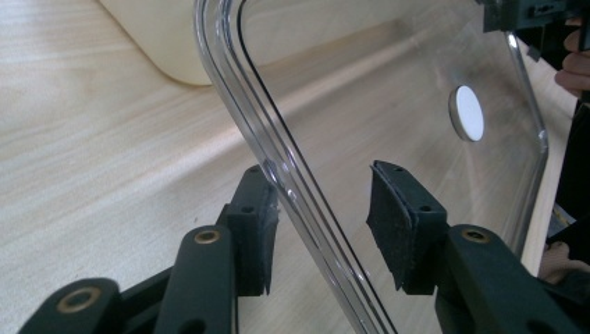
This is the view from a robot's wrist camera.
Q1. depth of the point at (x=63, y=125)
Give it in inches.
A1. Roughly 5.2 inches.

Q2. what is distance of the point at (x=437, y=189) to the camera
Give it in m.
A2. Roughly 0.212 metres.

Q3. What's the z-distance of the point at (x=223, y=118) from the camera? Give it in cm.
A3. Roughly 16.7 centimetres.

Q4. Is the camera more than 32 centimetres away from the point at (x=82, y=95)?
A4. No.

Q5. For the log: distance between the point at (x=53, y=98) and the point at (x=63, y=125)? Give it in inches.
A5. Roughly 0.6 inches.

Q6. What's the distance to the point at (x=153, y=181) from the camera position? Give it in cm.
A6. Roughly 13.5 centimetres.

